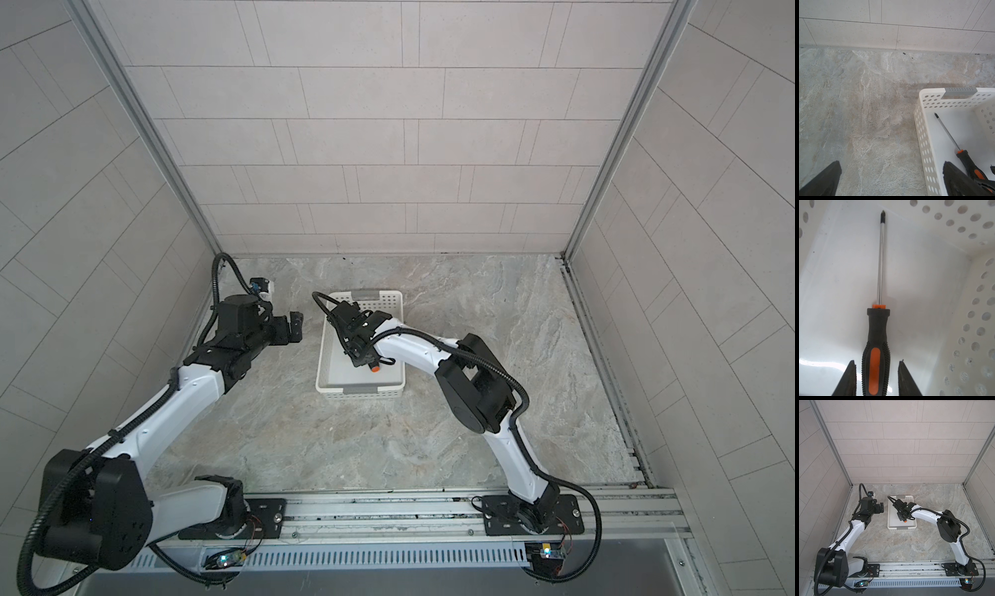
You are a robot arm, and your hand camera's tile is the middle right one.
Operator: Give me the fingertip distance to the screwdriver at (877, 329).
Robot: Around 3.1cm.
